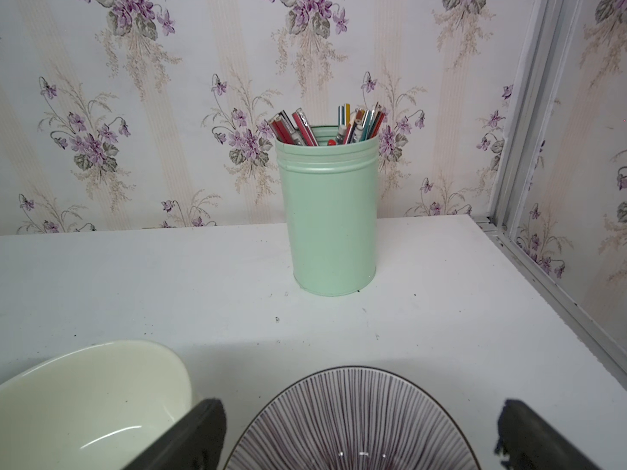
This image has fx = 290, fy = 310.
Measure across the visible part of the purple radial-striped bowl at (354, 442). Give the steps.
True size ≈ 10.6 cm
Edges: (240, 438), (464, 438)
Size in pixels = 464 - 240 = 224 px
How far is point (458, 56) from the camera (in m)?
0.422
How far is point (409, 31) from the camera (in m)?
0.403
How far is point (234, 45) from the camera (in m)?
0.396
